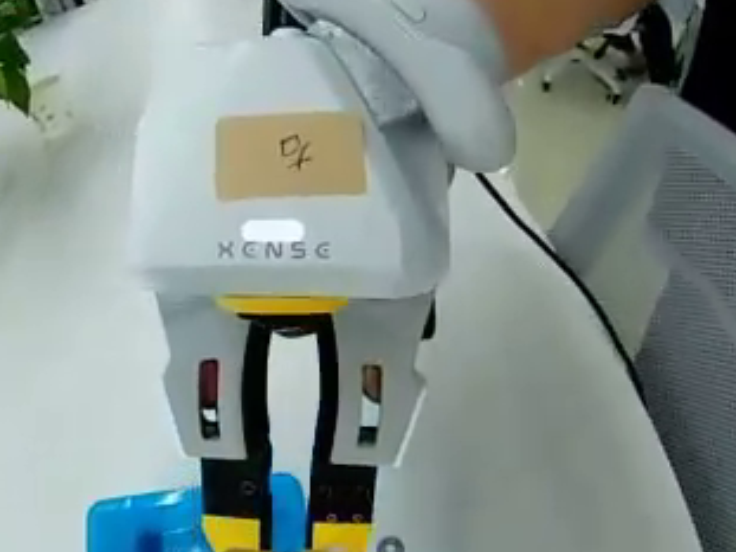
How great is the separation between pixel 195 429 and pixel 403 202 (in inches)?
4.27

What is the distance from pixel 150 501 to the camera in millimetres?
228

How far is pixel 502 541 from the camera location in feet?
0.832

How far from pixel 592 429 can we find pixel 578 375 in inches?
1.63

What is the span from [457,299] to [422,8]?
307 mm

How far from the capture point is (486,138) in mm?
88

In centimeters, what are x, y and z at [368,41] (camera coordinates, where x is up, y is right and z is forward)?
(4.4, 0.1, 8.6)

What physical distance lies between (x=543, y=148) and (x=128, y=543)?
1.840m

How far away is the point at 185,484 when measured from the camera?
0.927 feet

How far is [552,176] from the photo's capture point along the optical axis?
5.436ft

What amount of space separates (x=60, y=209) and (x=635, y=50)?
8.311ft

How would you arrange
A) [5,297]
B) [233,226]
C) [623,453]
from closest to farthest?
[233,226] < [623,453] < [5,297]

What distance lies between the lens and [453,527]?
0.858 ft

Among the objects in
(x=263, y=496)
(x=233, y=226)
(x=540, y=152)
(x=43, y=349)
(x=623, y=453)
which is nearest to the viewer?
(x=233, y=226)

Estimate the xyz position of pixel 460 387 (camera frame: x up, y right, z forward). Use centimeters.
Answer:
(-7.2, 6.3, 32.4)

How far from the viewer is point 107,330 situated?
0.369m

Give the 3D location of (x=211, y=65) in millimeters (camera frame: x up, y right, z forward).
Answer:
(42, -29, 88)

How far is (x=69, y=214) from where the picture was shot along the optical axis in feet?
1.580

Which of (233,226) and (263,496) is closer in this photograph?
(233,226)

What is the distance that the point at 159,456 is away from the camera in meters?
0.295

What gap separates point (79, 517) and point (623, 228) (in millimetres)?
459

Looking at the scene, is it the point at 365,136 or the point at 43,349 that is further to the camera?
the point at 43,349

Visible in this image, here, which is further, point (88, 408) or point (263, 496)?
point (88, 408)
